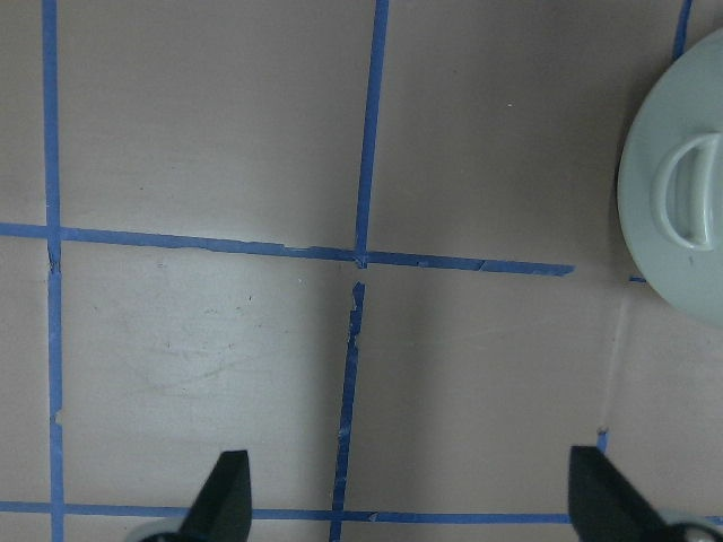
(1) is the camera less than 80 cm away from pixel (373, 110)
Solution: yes
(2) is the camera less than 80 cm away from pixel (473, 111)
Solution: yes
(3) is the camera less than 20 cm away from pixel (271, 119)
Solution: no
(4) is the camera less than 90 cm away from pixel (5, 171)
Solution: yes
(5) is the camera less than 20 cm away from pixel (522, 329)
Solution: no
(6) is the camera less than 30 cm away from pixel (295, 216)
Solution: no
